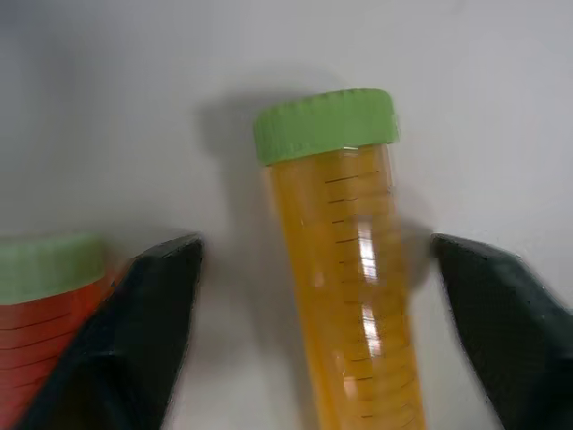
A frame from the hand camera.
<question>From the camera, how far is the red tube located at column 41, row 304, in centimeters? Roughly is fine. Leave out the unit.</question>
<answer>9</answer>
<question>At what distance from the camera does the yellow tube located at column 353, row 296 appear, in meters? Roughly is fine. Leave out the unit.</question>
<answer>0.09</answer>
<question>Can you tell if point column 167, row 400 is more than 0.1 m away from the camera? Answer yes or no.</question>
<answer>no</answer>
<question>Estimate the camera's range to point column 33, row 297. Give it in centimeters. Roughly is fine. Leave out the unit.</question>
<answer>9</answer>
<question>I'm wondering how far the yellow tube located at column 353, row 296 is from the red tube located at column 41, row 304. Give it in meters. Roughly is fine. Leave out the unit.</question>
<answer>0.08</answer>
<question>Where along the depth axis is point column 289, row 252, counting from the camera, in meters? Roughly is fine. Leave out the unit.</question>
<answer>0.09</answer>
